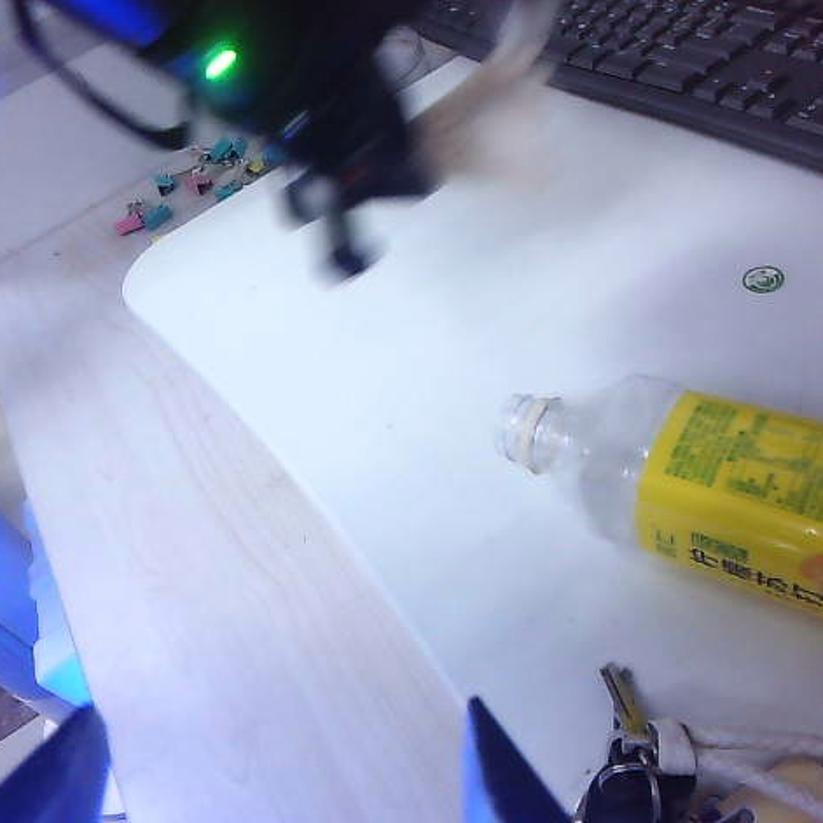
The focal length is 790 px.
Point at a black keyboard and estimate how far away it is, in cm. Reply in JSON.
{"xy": [799, 76], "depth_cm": 44.4}
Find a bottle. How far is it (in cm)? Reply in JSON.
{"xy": [787, 507], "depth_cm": 25.1}
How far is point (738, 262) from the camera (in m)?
0.406
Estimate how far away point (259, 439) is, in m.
0.432
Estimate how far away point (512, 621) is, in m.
0.316
